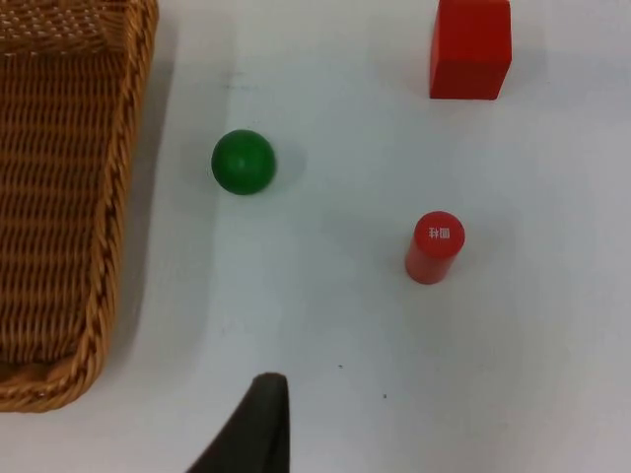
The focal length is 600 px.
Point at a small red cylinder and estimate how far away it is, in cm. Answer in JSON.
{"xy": [437, 243], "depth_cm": 34.2}
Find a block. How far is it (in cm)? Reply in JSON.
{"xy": [471, 44], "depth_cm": 39.9}
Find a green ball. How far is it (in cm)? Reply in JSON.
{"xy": [244, 162], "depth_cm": 39.6}
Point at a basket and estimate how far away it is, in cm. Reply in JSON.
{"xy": [75, 56], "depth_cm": 46.3}
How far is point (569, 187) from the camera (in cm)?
41.2
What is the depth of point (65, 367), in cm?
34.8
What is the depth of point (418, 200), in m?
0.417
